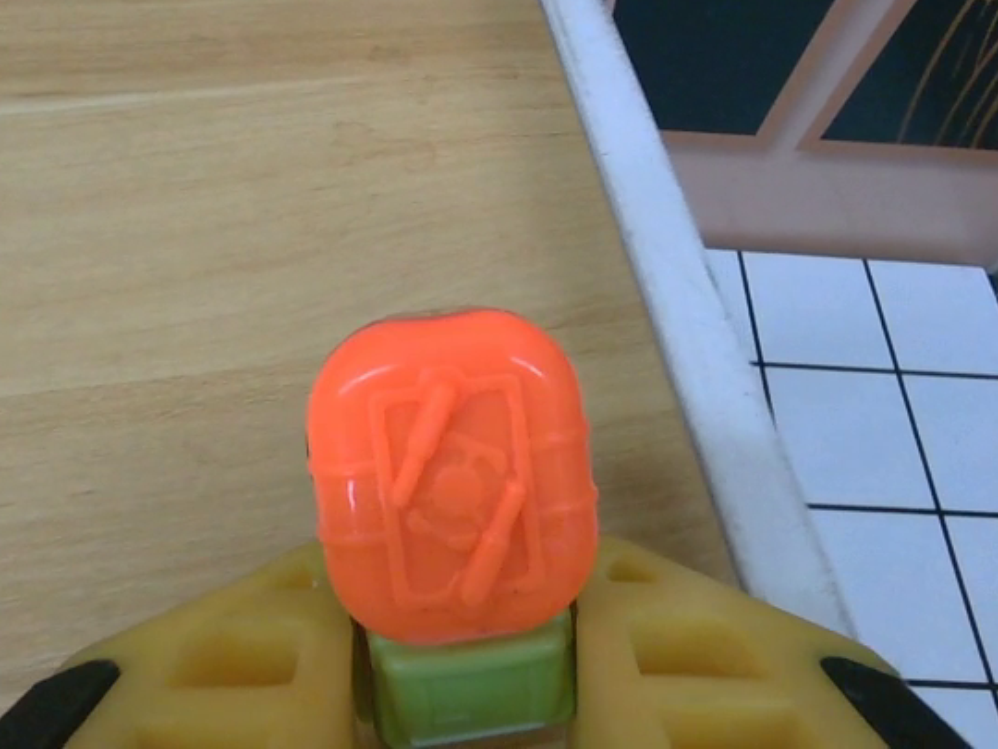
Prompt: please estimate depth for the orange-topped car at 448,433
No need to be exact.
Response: 7cm

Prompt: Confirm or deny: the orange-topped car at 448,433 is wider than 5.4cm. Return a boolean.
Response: false

